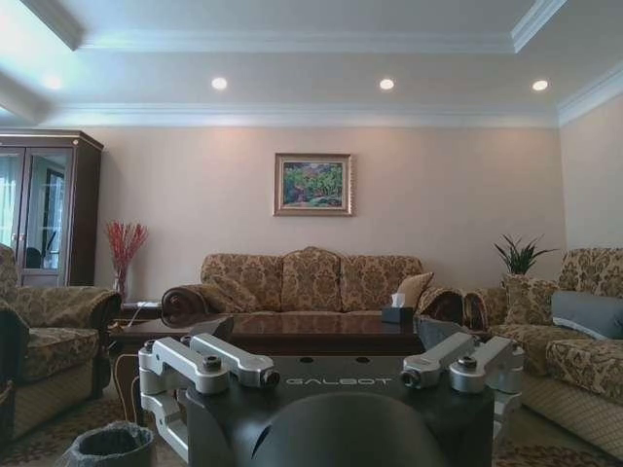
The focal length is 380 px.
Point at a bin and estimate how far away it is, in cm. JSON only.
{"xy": [110, 447], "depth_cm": 124.5}
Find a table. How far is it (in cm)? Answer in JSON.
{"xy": [293, 332], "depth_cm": 174.6}
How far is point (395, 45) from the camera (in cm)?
301.2
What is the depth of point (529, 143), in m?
3.998
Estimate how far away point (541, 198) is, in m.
3.928
